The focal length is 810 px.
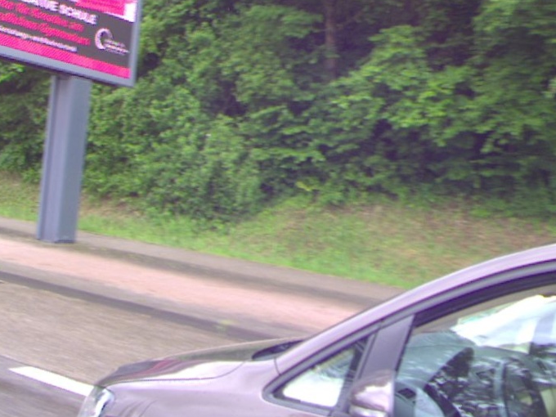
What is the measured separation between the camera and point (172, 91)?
66.0ft

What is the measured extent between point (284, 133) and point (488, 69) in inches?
202

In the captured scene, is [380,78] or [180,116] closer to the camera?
[380,78]

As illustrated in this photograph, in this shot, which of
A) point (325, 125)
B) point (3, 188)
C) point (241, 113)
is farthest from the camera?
point (3, 188)

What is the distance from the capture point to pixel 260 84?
58.9ft

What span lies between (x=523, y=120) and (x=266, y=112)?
19.3 ft

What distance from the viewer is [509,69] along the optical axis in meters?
14.8

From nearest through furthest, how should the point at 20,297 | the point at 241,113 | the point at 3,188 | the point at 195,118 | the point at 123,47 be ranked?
the point at 20,297 → the point at 123,47 → the point at 195,118 → the point at 241,113 → the point at 3,188

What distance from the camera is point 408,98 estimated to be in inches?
627

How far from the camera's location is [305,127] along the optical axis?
18365mm

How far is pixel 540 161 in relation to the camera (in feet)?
51.2

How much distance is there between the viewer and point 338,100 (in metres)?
18.4

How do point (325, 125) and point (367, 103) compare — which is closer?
point (367, 103)

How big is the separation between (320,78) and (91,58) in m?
6.00

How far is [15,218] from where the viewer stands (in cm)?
1935

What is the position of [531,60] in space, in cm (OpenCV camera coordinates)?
(476, -266, 1488)

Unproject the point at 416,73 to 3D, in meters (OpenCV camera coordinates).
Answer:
(2.75, -2.56, 15.75)

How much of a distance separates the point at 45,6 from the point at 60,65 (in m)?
1.00

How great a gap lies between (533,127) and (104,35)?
8103 mm

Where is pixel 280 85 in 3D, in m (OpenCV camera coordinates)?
(0.07, -2.62, 17.83)

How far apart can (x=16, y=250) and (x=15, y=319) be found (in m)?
5.41

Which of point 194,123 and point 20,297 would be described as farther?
point 194,123

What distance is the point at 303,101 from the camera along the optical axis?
59.6ft
